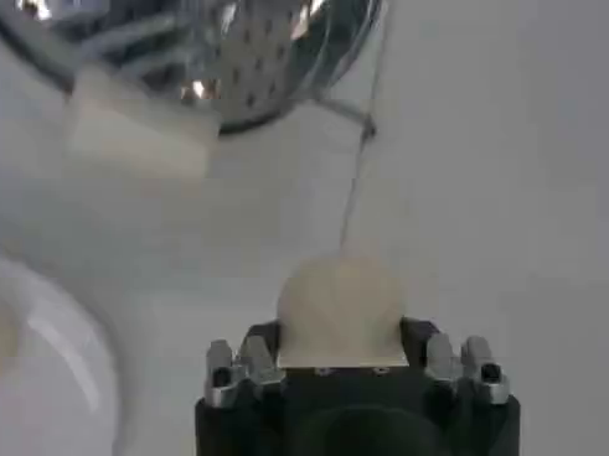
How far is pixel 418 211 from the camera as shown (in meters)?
0.61

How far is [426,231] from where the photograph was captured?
0.62 m

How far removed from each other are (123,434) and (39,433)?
2.93 inches

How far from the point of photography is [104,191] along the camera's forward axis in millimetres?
417

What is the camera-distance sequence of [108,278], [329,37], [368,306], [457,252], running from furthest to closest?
1. [457,252]
2. [108,278]
3. [329,37]
4. [368,306]

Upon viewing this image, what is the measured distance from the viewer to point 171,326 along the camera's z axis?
44.3cm

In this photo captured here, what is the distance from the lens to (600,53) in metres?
0.82

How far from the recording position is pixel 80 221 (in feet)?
1.33

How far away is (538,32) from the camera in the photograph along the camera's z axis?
734mm

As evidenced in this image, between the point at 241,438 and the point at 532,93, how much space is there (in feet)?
2.67

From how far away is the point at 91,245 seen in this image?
410 millimetres

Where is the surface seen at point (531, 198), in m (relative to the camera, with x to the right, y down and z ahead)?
(0.418, -0.054, 0.723)

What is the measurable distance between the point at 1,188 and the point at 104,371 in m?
0.19

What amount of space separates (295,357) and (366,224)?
0.39 metres

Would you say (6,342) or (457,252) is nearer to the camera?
(6,342)

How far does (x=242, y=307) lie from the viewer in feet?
1.59

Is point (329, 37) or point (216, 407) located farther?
point (329, 37)

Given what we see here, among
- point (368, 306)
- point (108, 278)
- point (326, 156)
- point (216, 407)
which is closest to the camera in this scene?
point (216, 407)

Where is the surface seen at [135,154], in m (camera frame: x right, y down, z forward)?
(-0.101, -0.044, 0.248)

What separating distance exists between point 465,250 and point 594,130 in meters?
0.44

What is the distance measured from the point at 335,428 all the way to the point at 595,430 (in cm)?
97.3

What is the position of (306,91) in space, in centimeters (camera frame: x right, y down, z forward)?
(0.2, -10.1, 30.1)

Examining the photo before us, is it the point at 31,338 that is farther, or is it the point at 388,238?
the point at 388,238
